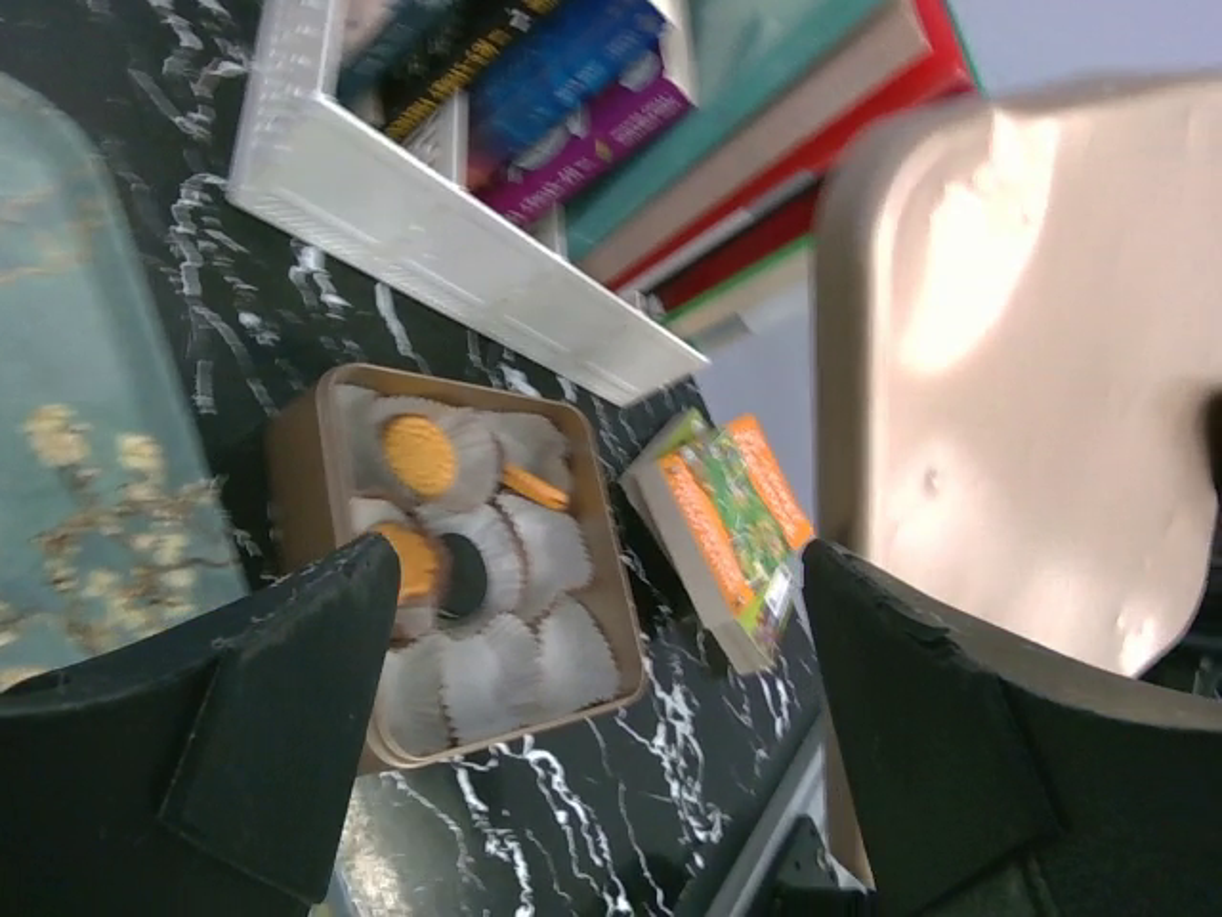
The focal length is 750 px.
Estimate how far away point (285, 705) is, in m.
0.098
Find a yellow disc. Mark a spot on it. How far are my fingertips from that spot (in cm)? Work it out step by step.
Where the fingertips would meet: at (604, 562), depth ≈ 14.9 cm
Yellow disc: at (417, 447), depth ≈ 41.6 cm
Ahead = object depth − fingertip depth = 41.6 − 14.9 = 26.7 cm
Right of the fingertips ≈ -10.8 cm
Down from the fingertips ≈ -2.9 cm
Total distance = √(ahead² + right² + down²) = √(26.7² + (-10.8)² + (-2.9)²) = 28.9 cm
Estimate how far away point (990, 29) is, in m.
0.589
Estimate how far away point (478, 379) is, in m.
0.496
